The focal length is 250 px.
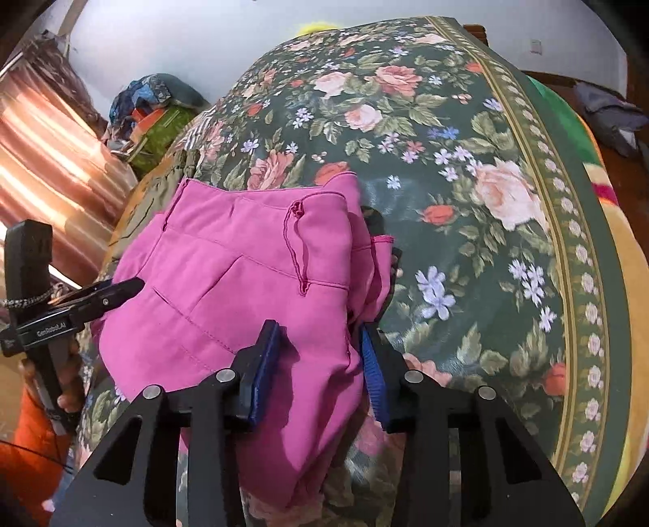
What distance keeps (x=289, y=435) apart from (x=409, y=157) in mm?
189

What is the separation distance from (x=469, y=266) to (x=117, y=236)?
100.9 centimetres

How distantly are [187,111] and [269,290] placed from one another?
1885mm

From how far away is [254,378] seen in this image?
0.249 feet

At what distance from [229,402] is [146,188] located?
0.989 metres

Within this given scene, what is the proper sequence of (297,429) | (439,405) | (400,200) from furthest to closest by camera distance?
1. (400,200)
2. (297,429)
3. (439,405)

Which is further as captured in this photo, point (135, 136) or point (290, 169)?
point (135, 136)

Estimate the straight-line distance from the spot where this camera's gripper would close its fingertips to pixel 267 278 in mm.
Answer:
42

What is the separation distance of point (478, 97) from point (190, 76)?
5.903 ft

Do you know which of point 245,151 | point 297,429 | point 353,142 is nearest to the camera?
point 297,429

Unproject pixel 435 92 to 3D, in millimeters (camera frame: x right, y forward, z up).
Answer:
(112, 173, 168)

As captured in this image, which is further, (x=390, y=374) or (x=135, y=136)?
(x=135, y=136)

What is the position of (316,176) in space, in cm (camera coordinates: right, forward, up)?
(-0.1, 19.2, 7.5)

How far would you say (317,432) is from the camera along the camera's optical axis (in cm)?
8.9

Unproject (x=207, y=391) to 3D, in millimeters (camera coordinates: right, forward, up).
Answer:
(-35, 67, -38)

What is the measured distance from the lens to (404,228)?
0.473ft

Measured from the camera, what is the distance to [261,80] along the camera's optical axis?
44.6 cm

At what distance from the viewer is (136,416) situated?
0.050 m

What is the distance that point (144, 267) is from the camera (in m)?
0.181

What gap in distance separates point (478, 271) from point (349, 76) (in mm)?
238

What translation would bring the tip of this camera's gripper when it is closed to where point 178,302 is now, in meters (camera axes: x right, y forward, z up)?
(-0.085, 0.006, 0.017)

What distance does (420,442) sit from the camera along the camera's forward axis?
0.048m

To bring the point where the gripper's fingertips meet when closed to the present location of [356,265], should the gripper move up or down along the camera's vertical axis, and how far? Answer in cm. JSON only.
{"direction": "up", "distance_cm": 3.8}

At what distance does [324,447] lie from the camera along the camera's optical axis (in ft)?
0.288

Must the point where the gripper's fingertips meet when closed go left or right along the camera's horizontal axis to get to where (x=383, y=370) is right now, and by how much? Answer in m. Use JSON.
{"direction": "right", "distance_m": 0.022}

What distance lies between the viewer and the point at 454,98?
0.165 m

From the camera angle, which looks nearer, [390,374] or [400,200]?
[390,374]
